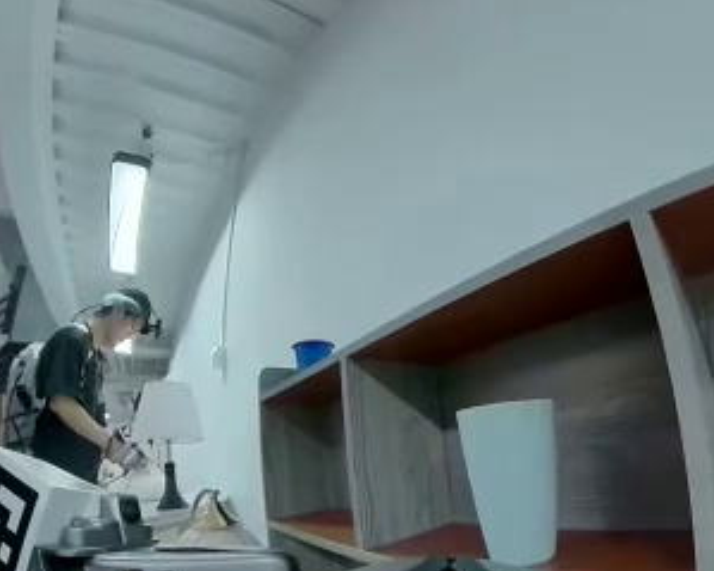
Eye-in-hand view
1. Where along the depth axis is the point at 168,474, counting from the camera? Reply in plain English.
It's about 95.1 cm away.
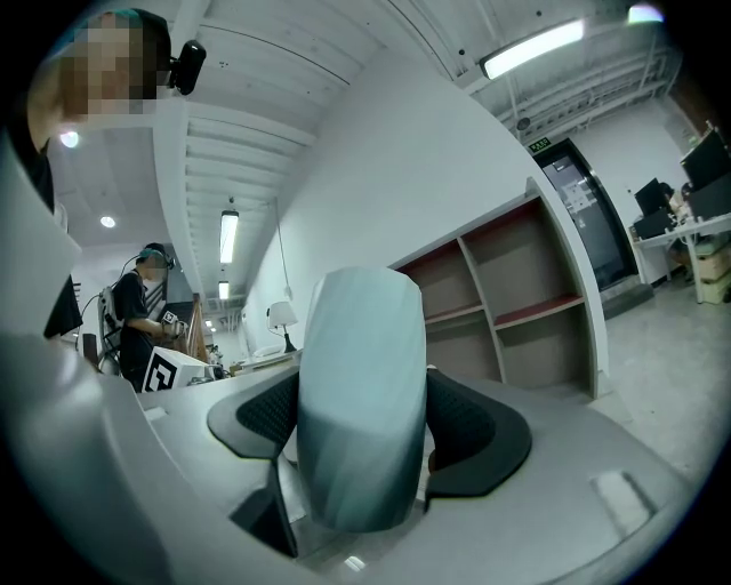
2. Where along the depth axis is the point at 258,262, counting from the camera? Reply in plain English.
It's about 259.8 cm away.
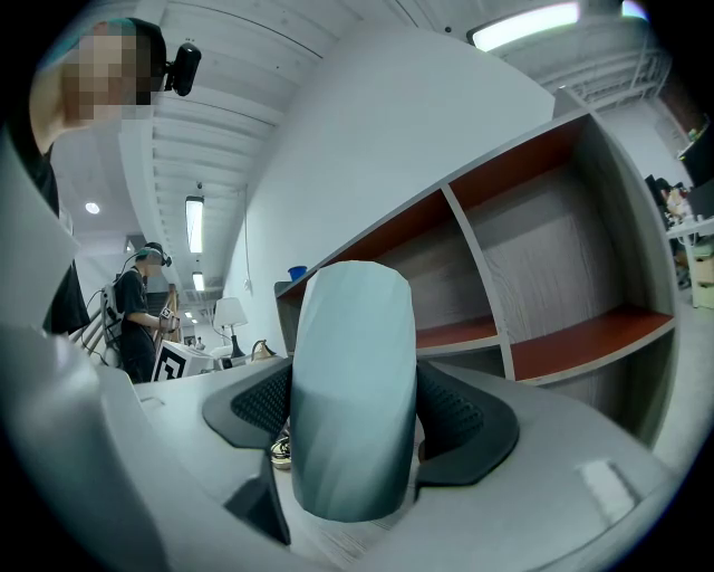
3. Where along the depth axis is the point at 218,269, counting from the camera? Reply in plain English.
It's about 313.8 cm away.
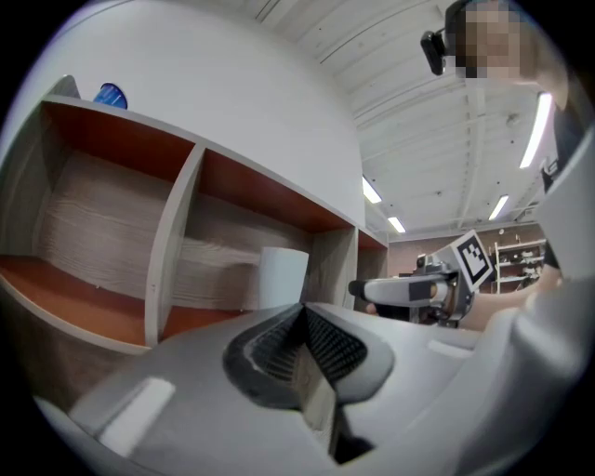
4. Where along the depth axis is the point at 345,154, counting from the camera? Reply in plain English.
It's about 61.9 cm away.
